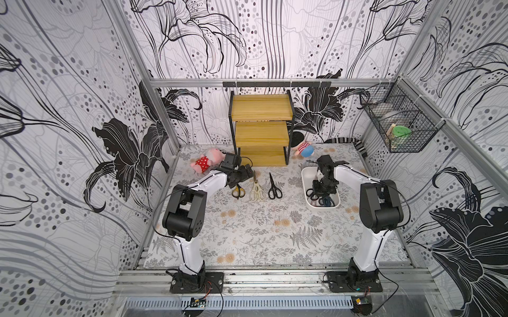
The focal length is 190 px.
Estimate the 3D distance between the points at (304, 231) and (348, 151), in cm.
61.3
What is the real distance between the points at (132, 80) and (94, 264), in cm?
73.0
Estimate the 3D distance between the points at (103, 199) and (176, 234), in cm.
36.6
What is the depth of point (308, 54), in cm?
86.2
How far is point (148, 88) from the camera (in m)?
0.94
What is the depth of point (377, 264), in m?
0.63
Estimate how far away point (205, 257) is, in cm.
81.9
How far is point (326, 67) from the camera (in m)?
0.91
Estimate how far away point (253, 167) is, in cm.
112.2
